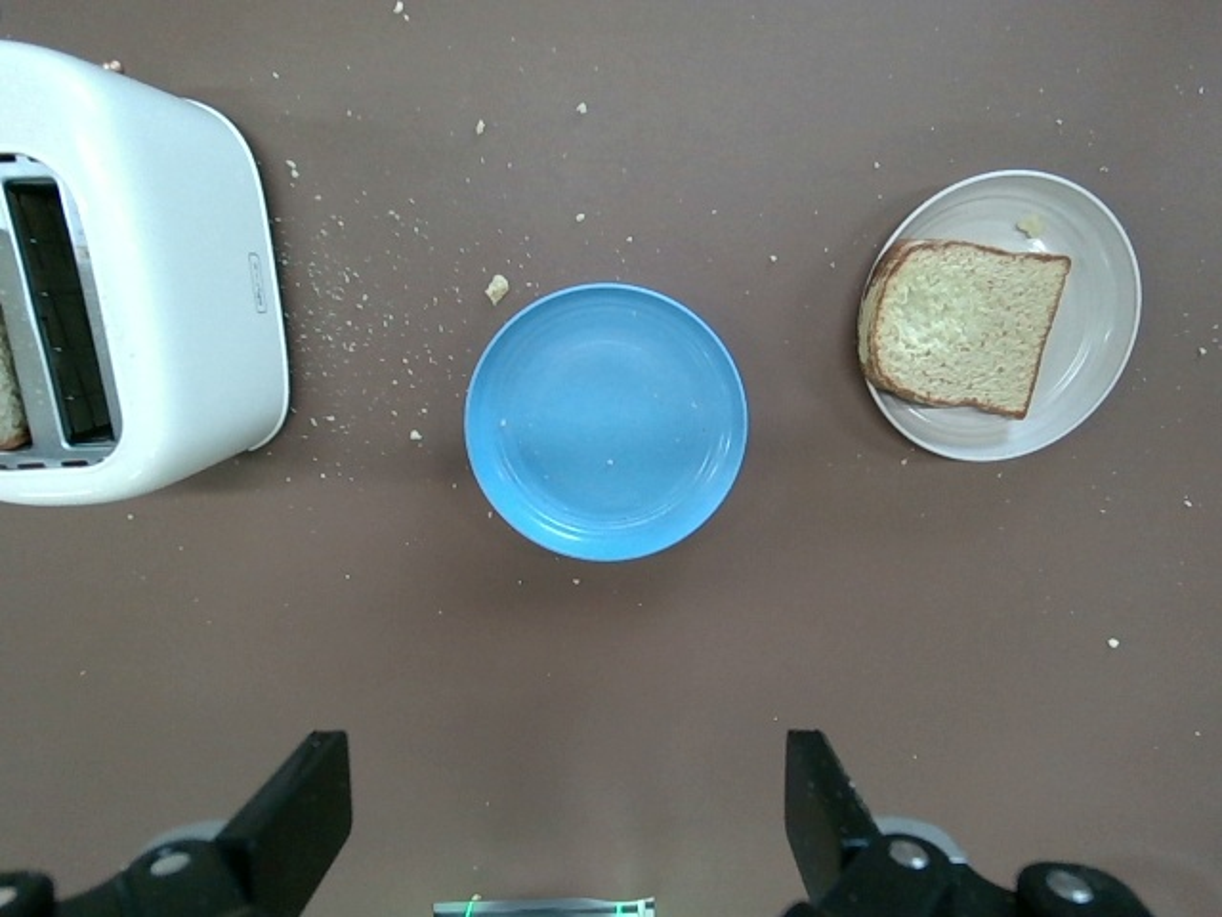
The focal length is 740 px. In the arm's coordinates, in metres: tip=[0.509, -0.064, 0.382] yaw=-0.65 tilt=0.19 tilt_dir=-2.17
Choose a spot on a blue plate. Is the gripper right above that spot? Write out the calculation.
Blue plate: at (604, 400)
Spot straight below the gripper: (596, 405)
Gap right in the picture ≈ 0.006 m
Gap up in the picture ≈ 0.004 m
Picture right, in the arm's axes = (cos(yaw), sin(yaw)) = (cos(-0.65), sin(-0.65)) = (0.796, -0.605)
Picture up, in the arm's axes = (-sin(yaw), cos(yaw)) = (0.605, 0.796)
Move = gap right * picture right + gap up * picture up = 0.006 * (0.796, -0.605) + 0.004 * (0.605, 0.796) = (0.007, 0.000) m
Target = tip + move = (0.509, -0.064) + (0.007, 0.000) = (0.516, -0.064) m
Distance to move = sqrt(0.007^2 + 0.000^2) = 0.007 m
Lined up (within 0.02 m)? 0.007 < 0.02, so yes
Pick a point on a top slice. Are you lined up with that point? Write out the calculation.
Top slice: at (957, 316)
Spot straight below the gripper: (596, 405)
Gap right in the picture ≈ 0.244 m
Gap up in the picture ≈ 0.061 m
Picture right, in the arm's axes = (cos(yaw), sin(yaw)) = (cos(-0.65), sin(-0.65)) = (0.796, -0.605)
Picture up, in the arm's axes = (-sin(yaw), cos(yaw)) = (0.605, 0.796)
Move = gap right * picture right + gap up * picture up = 0.244 * (0.796, -0.605) + 0.061 * (0.605, 0.796) = (0.231, -0.099) m
Target = tip + move = (0.509, -0.064) + (0.231, -0.099) = (0.740, -0.163) m
Distance to move = sqrt(0.231^2 + (-0.099)^2) = 0.251 m
Lined up (within 0.02 m)? 0.251 >= 0.02, so no
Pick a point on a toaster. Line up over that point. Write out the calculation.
Toaster: at (142, 329)
Spot straight below the gripper: (596, 405)
Gap right in the picture ≈ -0.219 m
Gap up in the picture ≈ 0.076 m
Picture right, in the arm's axes = (cos(yaw), sin(yaw)) = (cos(-0.65), sin(-0.65)) = (0.796, -0.605)
Picture up, in the arm's axes = (-sin(yaw), cos(yaw)) = (0.605, 0.796)
Move = gap right * picture right + gap up * picture up = -0.219 * (0.796, -0.605) + 0.076 * (0.605, 0.796) = (-0.128, 0.193) m
Target = tip + move = (0.509, -0.064) + (-0.128, 0.193) = (0.381, 0.129) m
Distance to move = sqrt((-0.128)^2 + 0.193^2) = 0.232 m
Already lined up (within 0.02 m)? 0.232 >= 0.02, so no
